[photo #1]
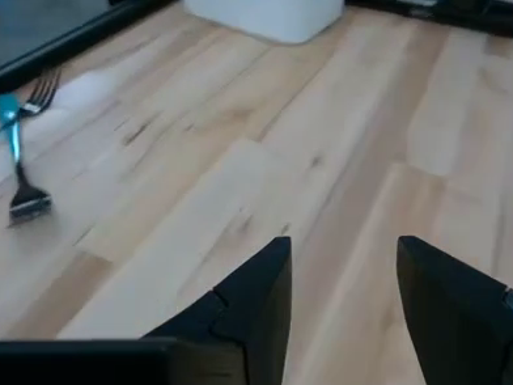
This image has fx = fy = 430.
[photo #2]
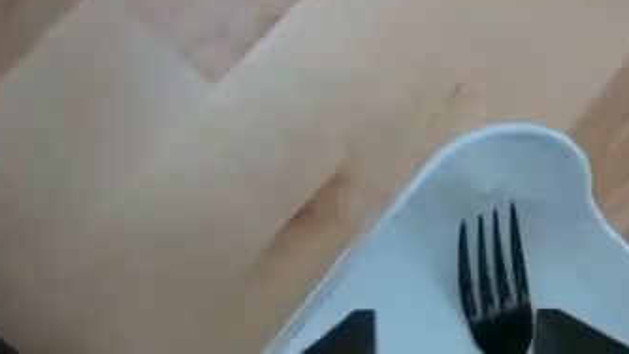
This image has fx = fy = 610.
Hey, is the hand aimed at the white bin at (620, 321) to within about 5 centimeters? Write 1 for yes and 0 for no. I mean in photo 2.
0
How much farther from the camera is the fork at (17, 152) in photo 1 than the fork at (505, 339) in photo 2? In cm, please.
12.4
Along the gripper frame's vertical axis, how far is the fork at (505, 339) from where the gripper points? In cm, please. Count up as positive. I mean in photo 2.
-5.3
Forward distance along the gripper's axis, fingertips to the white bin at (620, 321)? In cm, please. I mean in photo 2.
9.7
